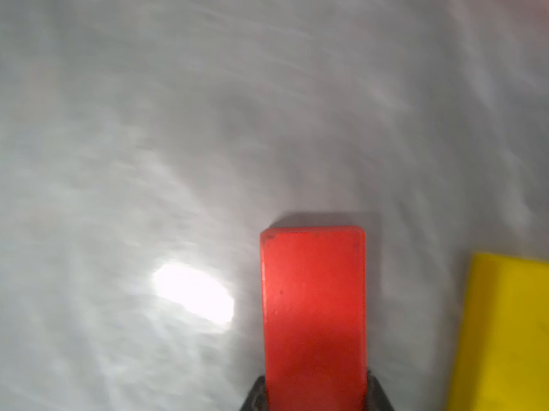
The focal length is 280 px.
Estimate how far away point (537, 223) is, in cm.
9.3
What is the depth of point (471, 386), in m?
0.088
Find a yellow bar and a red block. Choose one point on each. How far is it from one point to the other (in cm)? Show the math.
Yellow bar: at (529, 300), depth ≈ 8.2 cm
Red block: at (309, 357), depth ≈ 7.8 cm
Difference across the image ≈ 6.5 cm
Depth difference = 8.2 − 7.8 = 0.4 cm
Distance = √(difference across the image² + depth difference²) = √(6.5² + 0.4²) = 6.5 cm
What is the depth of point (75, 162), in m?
0.086
